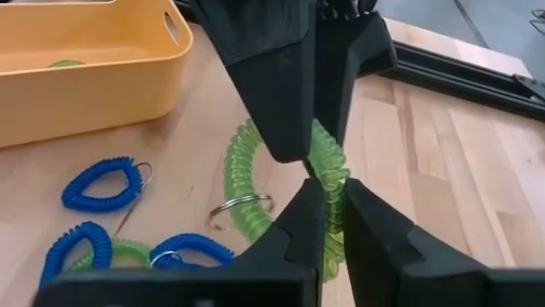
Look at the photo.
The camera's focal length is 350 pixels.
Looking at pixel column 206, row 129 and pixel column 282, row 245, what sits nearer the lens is pixel column 282, row 245.
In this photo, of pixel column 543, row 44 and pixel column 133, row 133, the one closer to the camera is pixel column 133, row 133.
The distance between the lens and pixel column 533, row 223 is 35 cm.
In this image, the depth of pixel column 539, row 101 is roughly 49 cm.
